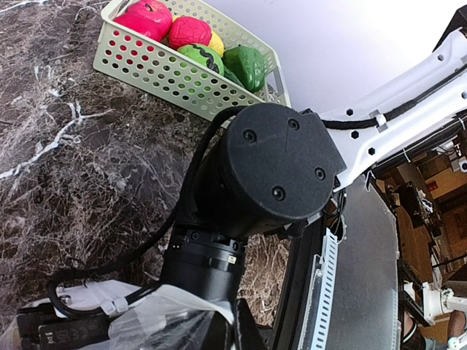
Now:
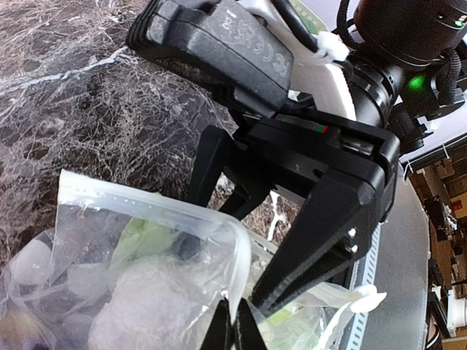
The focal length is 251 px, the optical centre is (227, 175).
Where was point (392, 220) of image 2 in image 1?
[352, 234]
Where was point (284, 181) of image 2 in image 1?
hidden
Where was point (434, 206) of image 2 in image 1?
[408, 192]
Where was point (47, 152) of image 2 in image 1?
[16, 249]
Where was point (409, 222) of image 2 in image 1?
[373, 229]
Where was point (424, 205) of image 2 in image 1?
[397, 192]
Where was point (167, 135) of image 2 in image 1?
[115, 214]
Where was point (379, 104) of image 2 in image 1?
moved
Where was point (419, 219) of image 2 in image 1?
[385, 222]
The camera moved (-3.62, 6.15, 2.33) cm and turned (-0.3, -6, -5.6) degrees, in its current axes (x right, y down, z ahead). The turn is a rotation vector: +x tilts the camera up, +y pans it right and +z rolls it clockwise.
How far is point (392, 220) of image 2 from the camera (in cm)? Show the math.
In image 1: (352, 234)
Lens distortion: too large to triangulate
Estimated depth ~ 44.8 cm
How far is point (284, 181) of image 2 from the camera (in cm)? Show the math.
In image 1: hidden, so can't triangulate
Estimated depth ~ 15.3 cm
